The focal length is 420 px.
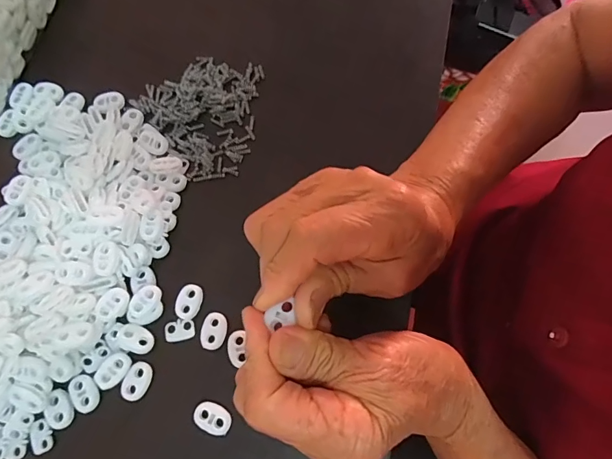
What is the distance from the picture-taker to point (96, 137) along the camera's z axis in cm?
30.0

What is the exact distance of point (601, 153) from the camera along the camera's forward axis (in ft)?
0.84

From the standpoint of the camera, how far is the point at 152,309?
26.8cm

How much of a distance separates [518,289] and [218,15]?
13.13 inches

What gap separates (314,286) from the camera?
0.628 ft

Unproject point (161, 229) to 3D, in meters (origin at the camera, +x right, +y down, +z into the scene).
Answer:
(-0.096, 0.000, 0.280)

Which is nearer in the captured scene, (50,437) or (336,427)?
(336,427)

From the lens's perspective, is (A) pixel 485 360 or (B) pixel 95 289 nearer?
(B) pixel 95 289

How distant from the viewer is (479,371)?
310 mm

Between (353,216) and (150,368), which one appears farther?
(150,368)

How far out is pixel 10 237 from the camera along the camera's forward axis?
279mm

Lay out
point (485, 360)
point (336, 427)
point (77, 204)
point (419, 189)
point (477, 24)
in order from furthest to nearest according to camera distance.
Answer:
point (477, 24), point (485, 360), point (77, 204), point (419, 189), point (336, 427)

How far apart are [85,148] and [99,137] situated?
0.51 inches

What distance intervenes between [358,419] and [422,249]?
3.12 inches

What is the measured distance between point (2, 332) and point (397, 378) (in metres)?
0.23

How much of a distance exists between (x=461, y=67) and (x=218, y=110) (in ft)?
1.71

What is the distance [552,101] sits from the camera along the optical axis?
274 mm

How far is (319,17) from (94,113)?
0.679 ft

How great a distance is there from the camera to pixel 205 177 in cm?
30.3

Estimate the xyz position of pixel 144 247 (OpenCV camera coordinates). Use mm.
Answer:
(-105, 12, 275)

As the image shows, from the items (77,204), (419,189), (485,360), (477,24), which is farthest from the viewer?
(477,24)

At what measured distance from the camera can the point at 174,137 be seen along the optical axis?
0.31 meters

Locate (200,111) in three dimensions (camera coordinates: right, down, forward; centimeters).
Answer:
(-8.0, -9.0, 32.0)
